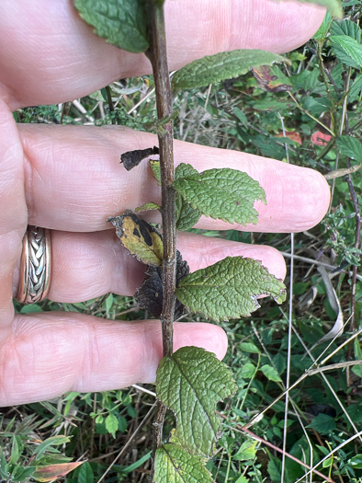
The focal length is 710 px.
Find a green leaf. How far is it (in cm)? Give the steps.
Pixel: (222, 67)
Edge pixels: (172, 80), (284, 57)
Size in the image = √((284 - 172)² + (80 - 57)²) = 114 px
Real size ≈ 2.6 cm
Depth = focal length · real size / size in the image = 710 · 2.6 / 114 = 16.2 cm
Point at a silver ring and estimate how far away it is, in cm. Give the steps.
Pixel: (35, 266)
Edge pixels: (30, 303), (39, 227)
Size in the image = √((39 - 30)² + (303 - 227)²) = 77 px
Real size ≈ 2.3 cm
Depth = focal length · real size / size in the image = 710 · 2.3 / 77 = 21.2 cm
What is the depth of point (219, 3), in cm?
18.1
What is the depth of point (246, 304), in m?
0.18
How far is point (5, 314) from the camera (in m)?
0.21
